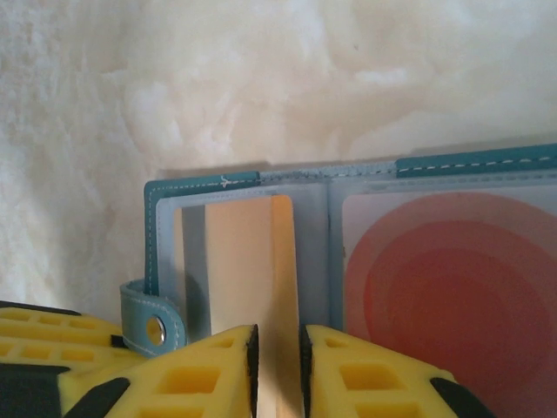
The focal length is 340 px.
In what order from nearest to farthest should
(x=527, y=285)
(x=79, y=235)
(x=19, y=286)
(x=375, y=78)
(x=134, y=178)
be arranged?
(x=527, y=285) < (x=375, y=78) < (x=134, y=178) < (x=79, y=235) < (x=19, y=286)

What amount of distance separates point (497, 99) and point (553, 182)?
0.021 metres

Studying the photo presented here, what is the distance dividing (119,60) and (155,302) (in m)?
0.115

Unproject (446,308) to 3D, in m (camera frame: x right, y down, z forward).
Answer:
(0.039, 0.022, 0.080)

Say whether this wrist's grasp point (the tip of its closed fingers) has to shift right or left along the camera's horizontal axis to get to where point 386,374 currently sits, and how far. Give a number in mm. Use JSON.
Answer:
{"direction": "right", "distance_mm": 21}

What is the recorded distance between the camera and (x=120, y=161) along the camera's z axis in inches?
6.27

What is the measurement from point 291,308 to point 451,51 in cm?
7.6

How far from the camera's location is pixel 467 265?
0.251ft

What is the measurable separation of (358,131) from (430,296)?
0.046 metres

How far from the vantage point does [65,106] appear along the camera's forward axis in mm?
189

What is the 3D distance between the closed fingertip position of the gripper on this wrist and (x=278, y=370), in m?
0.008

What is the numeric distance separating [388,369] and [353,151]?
0.056m

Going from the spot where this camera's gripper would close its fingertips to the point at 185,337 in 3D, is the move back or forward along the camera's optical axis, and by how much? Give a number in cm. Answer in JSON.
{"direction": "forward", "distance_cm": 1.9}

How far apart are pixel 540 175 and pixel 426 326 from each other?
4.2 centimetres

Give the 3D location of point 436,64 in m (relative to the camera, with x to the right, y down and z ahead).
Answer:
(0.038, -0.036, 0.083)

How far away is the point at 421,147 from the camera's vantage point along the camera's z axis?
85mm

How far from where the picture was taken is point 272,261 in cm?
9.5

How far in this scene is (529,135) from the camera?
7.3 centimetres

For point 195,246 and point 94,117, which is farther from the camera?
point 94,117

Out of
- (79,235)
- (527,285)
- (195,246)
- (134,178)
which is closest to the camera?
(527,285)

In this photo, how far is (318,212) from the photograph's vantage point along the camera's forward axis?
0.324 feet

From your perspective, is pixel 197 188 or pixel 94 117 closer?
pixel 197 188

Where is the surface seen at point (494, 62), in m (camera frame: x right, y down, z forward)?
(0.049, -0.034, 0.076)

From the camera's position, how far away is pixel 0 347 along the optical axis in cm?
10.4

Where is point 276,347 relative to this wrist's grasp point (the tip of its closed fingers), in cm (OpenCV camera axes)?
(-0.1, 0.2, 0.1)

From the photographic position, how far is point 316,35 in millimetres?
101
